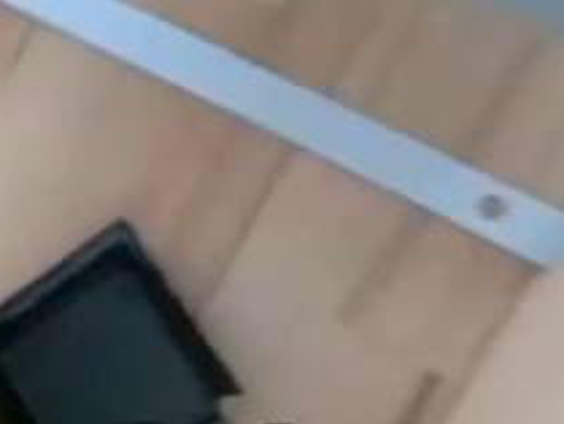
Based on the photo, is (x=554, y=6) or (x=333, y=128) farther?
(x=333, y=128)

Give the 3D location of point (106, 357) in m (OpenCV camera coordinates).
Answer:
(-0.048, 0.040, 0.234)

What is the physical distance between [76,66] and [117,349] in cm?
8.4

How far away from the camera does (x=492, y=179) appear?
0.242 m

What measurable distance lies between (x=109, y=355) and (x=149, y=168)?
54mm

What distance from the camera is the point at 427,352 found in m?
0.234

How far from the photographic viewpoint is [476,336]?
0.234 metres

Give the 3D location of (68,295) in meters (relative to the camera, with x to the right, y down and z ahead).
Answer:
(-0.059, 0.023, 0.236)

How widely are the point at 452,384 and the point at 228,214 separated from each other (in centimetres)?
7.4

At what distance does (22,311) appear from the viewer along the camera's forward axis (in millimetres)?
230

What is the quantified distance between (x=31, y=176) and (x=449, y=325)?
0.122 metres

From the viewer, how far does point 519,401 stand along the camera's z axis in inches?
9.06

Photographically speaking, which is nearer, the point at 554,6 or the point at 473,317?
the point at 554,6

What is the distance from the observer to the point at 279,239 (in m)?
0.242

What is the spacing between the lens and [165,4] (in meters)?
0.257

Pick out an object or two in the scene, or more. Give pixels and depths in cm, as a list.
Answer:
- small square black plate (93, 368): 23.3 cm

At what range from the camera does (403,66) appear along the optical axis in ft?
0.824
